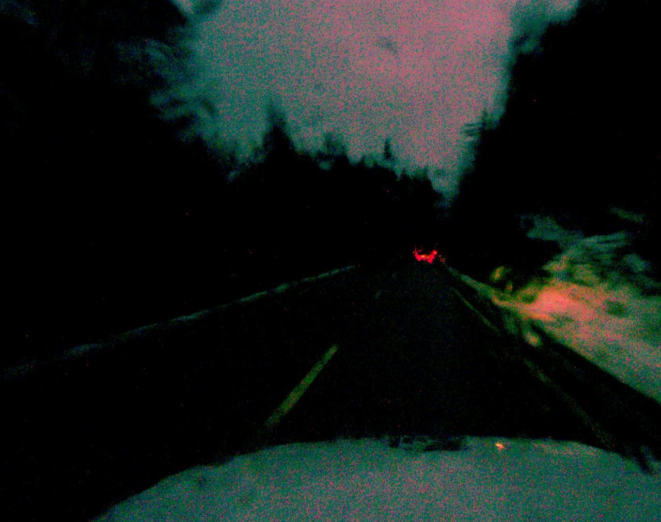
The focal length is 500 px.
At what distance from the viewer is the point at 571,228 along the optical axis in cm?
1967

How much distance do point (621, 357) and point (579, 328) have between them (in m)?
1.93

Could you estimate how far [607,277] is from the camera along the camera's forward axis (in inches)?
442

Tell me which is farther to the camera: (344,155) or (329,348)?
(344,155)

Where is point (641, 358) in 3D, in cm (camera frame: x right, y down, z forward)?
(433, 134, 636)

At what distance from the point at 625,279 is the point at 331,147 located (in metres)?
54.2

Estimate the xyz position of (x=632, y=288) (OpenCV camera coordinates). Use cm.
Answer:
(645, 58, 977)

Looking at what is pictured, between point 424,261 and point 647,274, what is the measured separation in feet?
189

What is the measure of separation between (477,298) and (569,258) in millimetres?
3786

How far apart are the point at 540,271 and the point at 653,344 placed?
6391 mm

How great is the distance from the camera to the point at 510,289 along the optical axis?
1377 cm

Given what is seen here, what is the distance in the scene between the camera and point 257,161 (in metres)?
50.0

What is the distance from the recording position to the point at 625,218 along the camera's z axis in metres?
15.2

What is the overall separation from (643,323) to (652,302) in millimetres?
700

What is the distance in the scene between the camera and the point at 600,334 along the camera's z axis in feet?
26.1

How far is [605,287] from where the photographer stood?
36.3 feet

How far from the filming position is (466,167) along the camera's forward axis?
179ft

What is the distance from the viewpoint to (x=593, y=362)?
234 inches

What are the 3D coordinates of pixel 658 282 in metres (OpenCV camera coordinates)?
(6.64, 0.43, 9.16)
